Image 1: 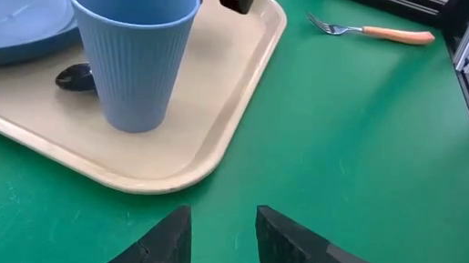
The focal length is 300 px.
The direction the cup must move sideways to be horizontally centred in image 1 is right.
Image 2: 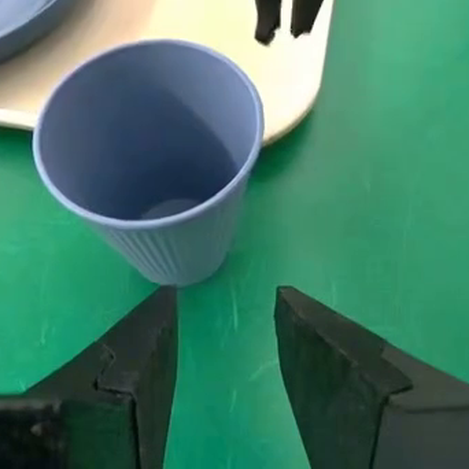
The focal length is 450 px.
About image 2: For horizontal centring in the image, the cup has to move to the right.
